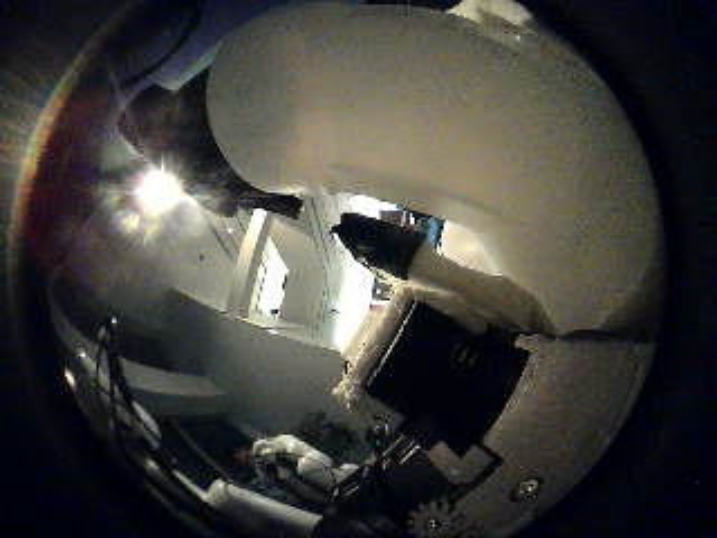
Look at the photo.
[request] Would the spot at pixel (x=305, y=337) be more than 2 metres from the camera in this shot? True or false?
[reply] true
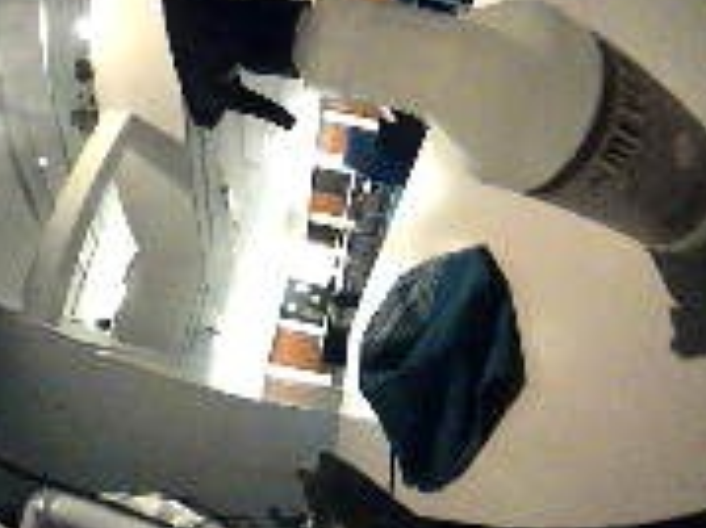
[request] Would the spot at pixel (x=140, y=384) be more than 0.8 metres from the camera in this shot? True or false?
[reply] true
